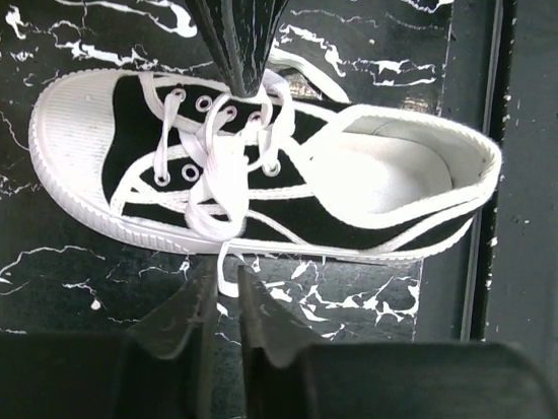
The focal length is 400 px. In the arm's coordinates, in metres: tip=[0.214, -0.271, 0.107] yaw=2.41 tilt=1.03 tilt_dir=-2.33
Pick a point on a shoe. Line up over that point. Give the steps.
Shoe: at (272, 172)
Spot straight below the gripper: (223, 279)
Error right in the picture ≈ 0.020 m
Error up in the picture ≈ 0.046 m
Picture right, in the arm's axes = (cos(yaw), sin(yaw)) = (cos(2.41), sin(2.41)) = (-0.744, 0.668)
Picture up, in the arm's axes = (-sin(yaw), cos(yaw)) = (-0.668, -0.744)
Move = error right × picture right + error up × picture up = 0.020 × (-0.744, 0.668) + 0.046 × (-0.668, -0.744) = (-0.046, -0.021) m
New position = tip + move = (0.214, -0.271) + (-0.046, -0.021) = (0.168, -0.292) m
Distance to move = √((-0.046)² + (-0.021)²) = 0.051 m
Already lined up (within 0.02 m)? 0.051 ≥ 0.02, so no
